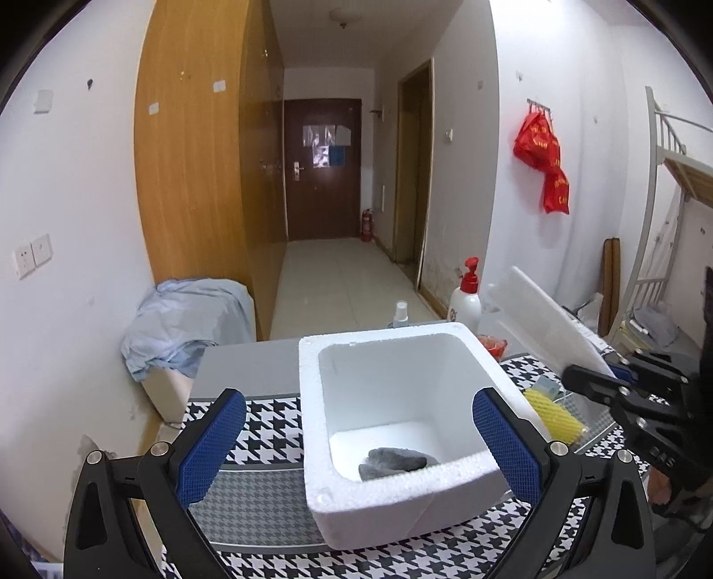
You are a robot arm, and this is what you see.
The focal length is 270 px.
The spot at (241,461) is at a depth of 297 millimetres.
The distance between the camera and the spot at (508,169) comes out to 1168 millimetres.
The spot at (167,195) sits 1023 millimetres from the camera.
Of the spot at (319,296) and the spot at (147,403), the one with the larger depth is the spot at (319,296).
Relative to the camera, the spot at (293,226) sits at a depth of 3672 millimetres.
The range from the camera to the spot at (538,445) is 66 millimetres.
